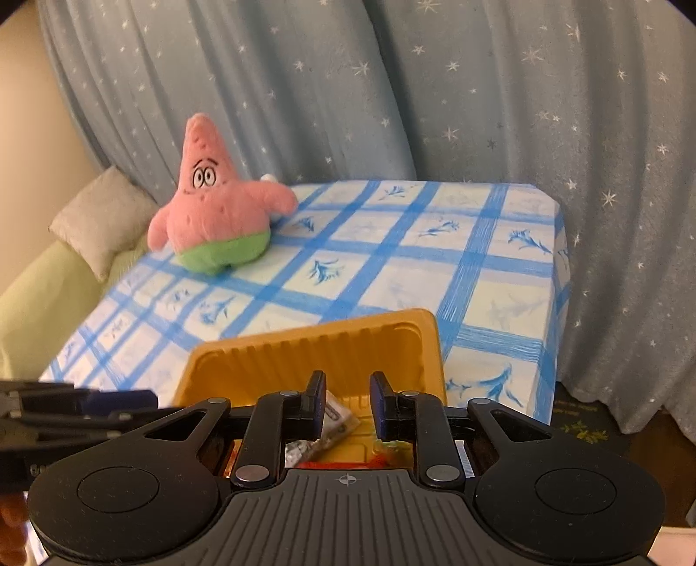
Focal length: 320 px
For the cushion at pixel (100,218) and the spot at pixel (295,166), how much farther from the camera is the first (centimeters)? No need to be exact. 28
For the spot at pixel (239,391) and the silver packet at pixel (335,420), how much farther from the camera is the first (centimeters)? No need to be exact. 5
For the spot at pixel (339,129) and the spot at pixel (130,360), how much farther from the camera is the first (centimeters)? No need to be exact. 15
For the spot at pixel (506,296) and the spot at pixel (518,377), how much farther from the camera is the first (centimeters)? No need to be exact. 7
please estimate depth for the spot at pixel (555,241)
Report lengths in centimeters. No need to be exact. 34
